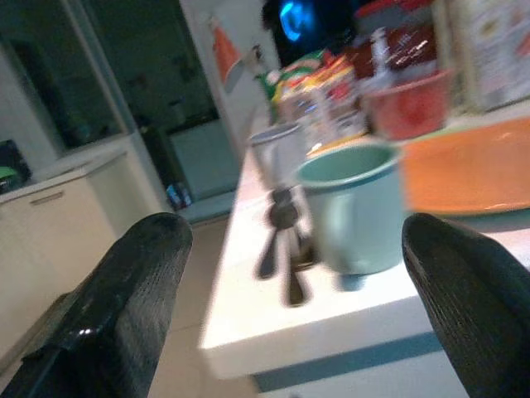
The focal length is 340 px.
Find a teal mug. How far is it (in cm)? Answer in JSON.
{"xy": [352, 186], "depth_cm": 22.7}
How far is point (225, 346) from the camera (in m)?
0.24
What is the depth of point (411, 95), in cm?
48.8
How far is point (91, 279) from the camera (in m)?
0.07
